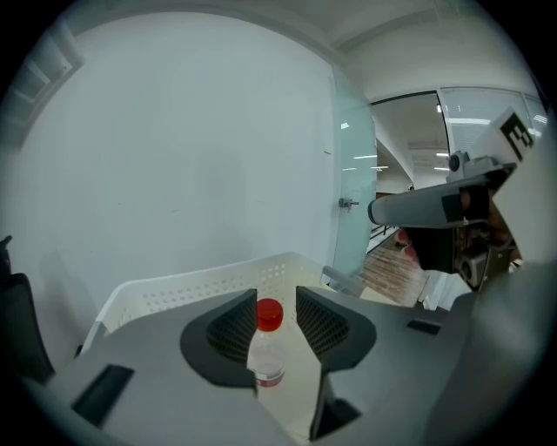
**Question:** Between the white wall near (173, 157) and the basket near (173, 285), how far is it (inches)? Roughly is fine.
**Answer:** 23 inches.

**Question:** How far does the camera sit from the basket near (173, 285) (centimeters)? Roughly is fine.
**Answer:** 18 centimeters.

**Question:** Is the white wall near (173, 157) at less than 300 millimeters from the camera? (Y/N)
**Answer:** N.

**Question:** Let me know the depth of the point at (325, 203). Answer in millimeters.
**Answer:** 1066 millimeters.

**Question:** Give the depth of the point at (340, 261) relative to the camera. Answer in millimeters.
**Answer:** 1298 millimeters.

